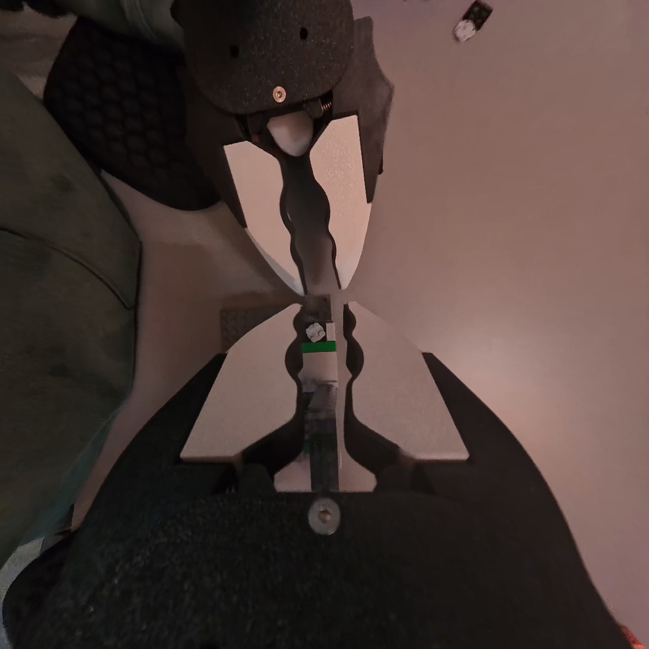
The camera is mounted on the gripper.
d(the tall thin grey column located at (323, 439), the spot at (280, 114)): 17 centimeters
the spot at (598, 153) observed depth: 21 centimeters
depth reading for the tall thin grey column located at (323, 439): 15 centimeters
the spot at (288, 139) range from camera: 16 centimeters
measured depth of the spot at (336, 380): 22 centimeters
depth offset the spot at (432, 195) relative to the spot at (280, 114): 8 centimeters
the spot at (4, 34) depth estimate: 24 centimeters
